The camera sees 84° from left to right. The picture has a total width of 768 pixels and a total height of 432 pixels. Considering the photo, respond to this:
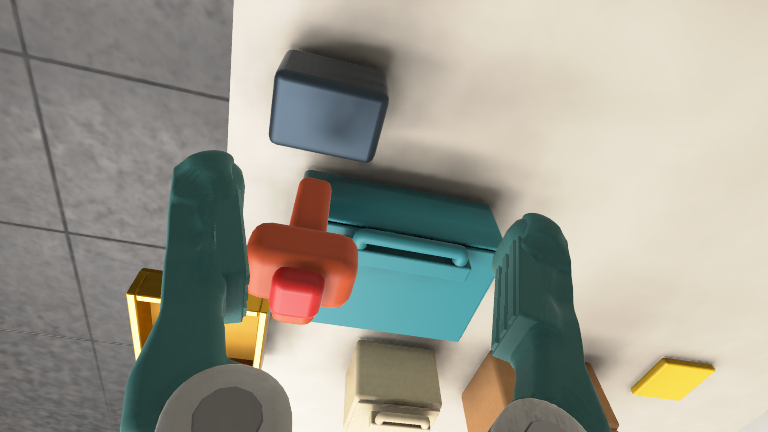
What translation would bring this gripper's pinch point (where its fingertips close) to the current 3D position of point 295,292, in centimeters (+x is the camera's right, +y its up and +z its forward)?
(-3.1, -2.9, 3.4)

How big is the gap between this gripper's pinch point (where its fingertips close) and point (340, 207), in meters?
0.190

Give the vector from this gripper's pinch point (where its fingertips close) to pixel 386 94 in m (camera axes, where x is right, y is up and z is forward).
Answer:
(0.003, 0.073, 0.139)

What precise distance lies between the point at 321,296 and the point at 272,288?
0.060 feet

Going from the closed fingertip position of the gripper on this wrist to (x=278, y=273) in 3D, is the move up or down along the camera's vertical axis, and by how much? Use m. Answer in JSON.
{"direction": "down", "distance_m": 0.022}

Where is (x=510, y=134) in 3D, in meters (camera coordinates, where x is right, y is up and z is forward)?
(0.097, 0.062, 0.331)

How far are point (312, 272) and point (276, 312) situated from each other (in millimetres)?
21

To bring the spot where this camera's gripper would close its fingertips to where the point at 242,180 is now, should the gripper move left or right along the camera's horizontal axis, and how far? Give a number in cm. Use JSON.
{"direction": "left", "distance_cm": 3.4}

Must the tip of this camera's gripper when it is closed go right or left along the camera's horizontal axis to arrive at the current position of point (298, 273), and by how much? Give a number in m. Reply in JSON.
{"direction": "left", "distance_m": 0.030}

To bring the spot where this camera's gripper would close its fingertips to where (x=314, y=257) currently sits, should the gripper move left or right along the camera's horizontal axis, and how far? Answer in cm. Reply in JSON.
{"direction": "left", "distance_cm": 2.5}

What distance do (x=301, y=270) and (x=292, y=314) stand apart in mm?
18

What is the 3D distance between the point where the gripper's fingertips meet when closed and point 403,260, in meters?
0.172

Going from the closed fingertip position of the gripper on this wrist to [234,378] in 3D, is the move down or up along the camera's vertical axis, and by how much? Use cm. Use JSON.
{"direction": "down", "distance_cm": 2.5}

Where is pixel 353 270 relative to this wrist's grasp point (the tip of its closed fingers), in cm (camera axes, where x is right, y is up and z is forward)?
(-1.0, -2.2, 4.6)

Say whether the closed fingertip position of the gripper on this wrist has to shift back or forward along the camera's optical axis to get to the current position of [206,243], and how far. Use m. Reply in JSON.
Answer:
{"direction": "back", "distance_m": 0.036}

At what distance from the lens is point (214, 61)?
113.9cm

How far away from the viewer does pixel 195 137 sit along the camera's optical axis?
126.7 cm

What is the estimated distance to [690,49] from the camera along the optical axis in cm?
29.6

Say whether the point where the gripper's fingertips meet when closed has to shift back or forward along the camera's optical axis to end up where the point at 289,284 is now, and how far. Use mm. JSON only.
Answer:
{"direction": "forward", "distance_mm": 34}

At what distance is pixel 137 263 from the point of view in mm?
1555
